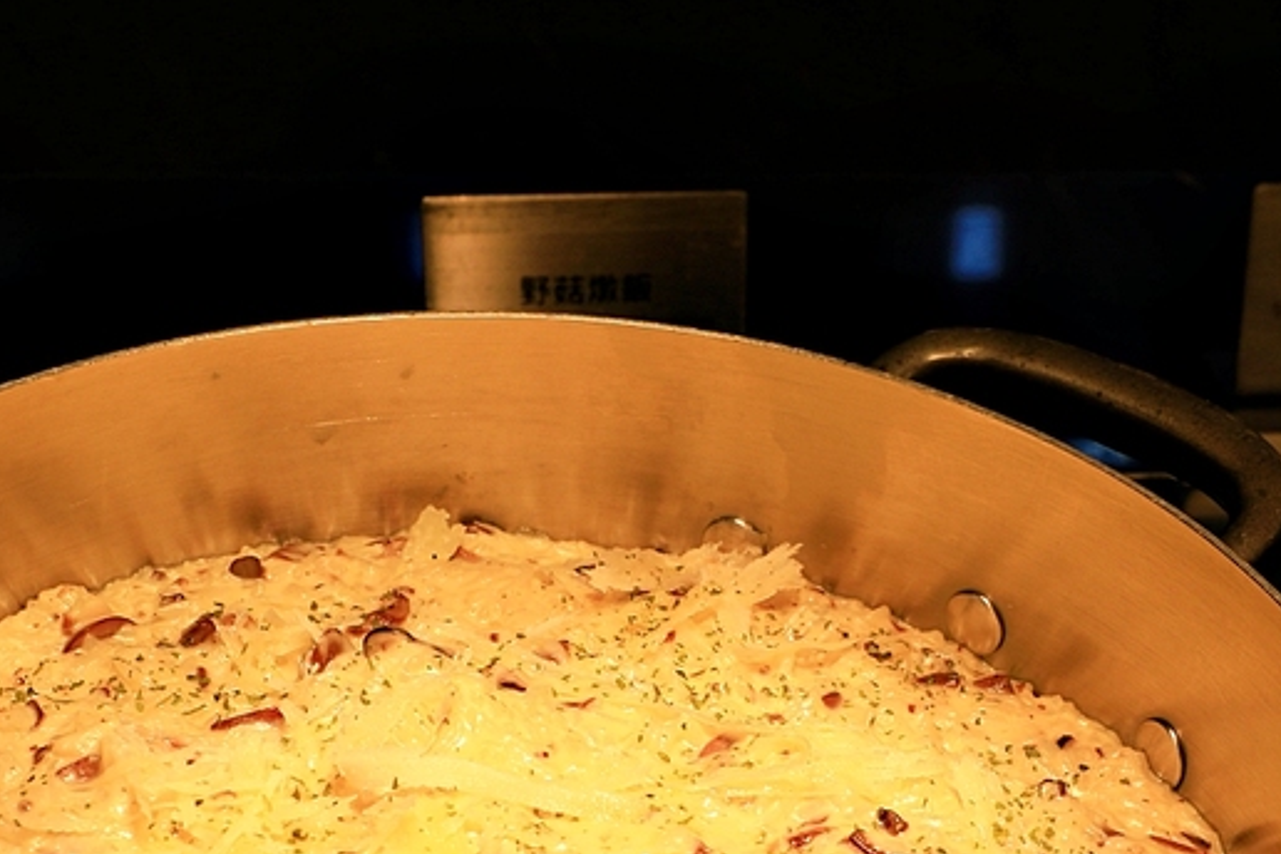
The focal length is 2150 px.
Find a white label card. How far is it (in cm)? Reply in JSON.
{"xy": [592, 254], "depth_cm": 48.9}
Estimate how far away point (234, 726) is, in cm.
42.6
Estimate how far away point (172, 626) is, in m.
0.462
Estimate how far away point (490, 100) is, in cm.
46.8
